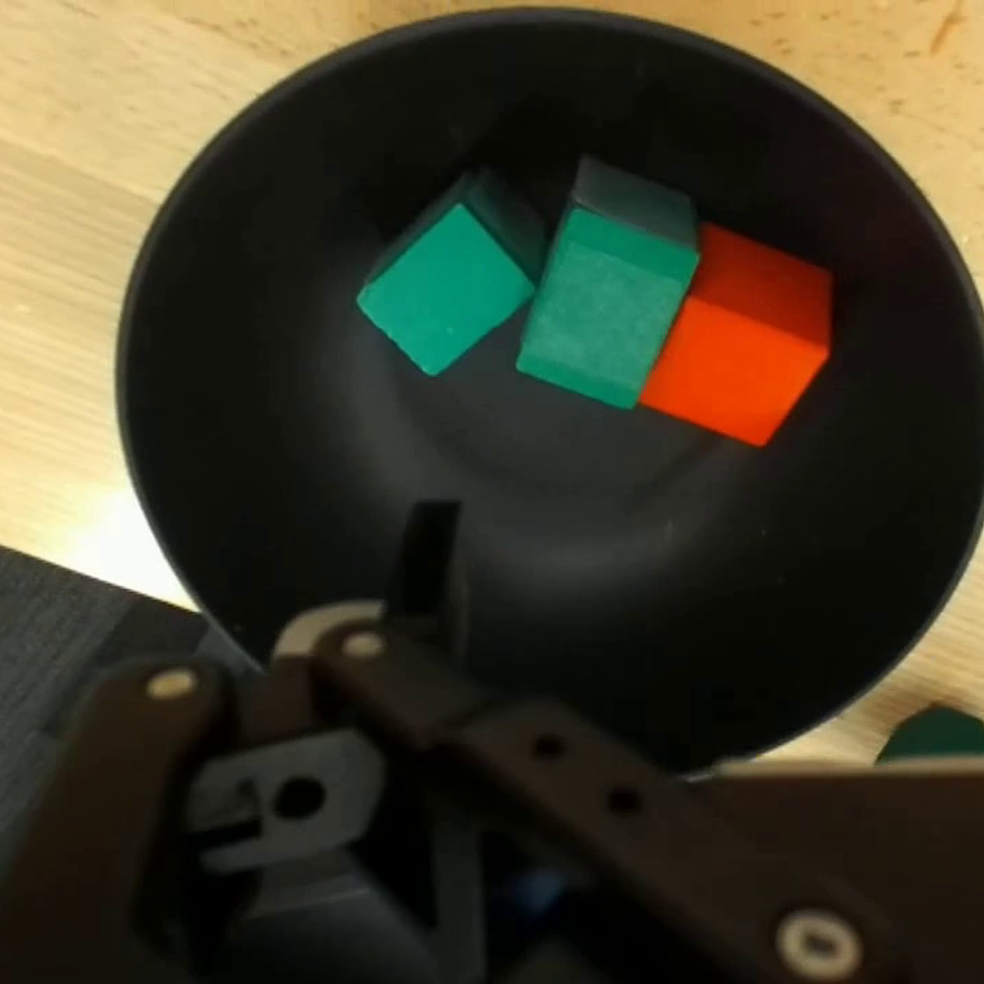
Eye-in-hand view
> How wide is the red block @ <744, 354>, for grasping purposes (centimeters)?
3.1 cm
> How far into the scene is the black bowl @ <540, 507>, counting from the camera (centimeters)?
26.8 cm
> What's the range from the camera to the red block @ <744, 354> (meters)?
0.206 m
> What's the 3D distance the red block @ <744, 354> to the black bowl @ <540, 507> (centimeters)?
8.3 cm
